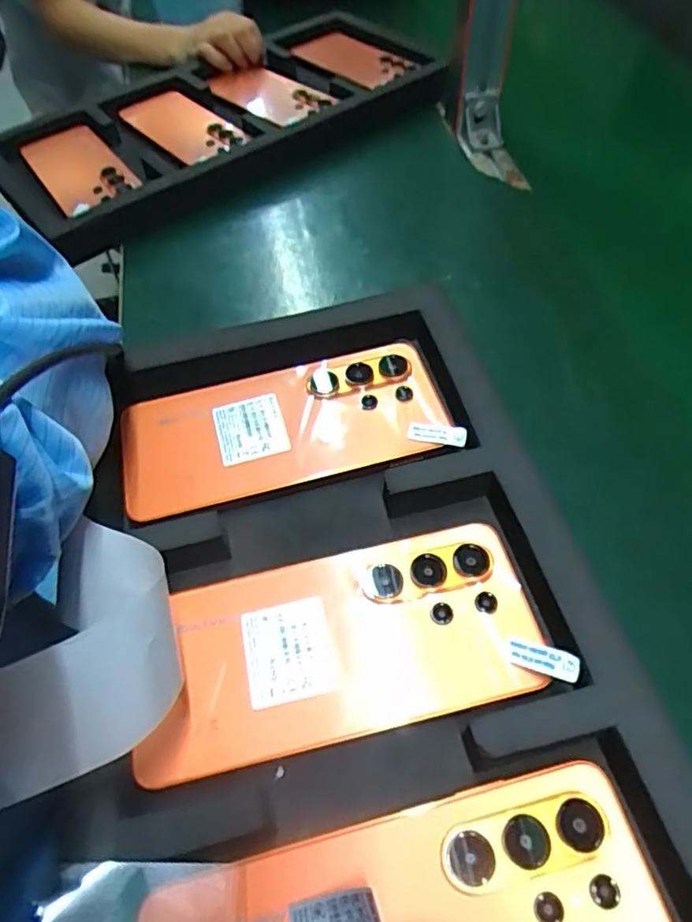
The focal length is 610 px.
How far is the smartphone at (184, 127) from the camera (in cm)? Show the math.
Edge pixels: (118, 112), (249, 140)
True size across the view ≈ 13.9 cm
Size in the image = √((249 - 118)² + (140 - 112)²) = 134 px
Depth = focal length × true size / size in the image = 610 × 13.9 / 134 = 63.3 cm
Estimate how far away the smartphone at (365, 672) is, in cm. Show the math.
Edge pixels: (139, 746), (546, 641)
True size across the view ≈ 17.7 cm
Size in the image = √((546 - 139)² + (746 - 641)²) = 420 px
Depth = focal length × true size / size in the image = 610 × 17.7 / 420 = 25.7 cm
